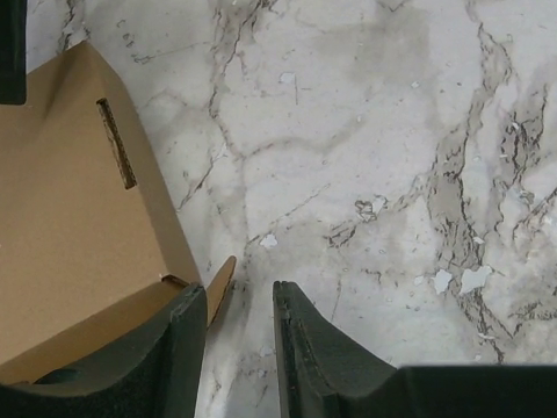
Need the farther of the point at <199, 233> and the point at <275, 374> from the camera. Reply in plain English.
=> The point at <199, 233> sits farther back.
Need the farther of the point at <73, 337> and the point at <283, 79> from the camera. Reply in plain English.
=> The point at <283, 79> sits farther back.
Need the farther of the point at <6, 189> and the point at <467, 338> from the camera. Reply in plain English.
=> The point at <6, 189> sits farther back.
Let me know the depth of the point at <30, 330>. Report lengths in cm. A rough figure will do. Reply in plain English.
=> About 16 centimetres.
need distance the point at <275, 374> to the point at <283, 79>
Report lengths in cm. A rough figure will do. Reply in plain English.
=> Roughly 13 centimetres in a straight line.
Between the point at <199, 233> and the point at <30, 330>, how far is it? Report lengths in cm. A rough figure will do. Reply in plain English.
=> Straight line: 7 centimetres.
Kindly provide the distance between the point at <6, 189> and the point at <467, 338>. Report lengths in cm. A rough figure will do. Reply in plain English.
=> roughly 19 centimetres
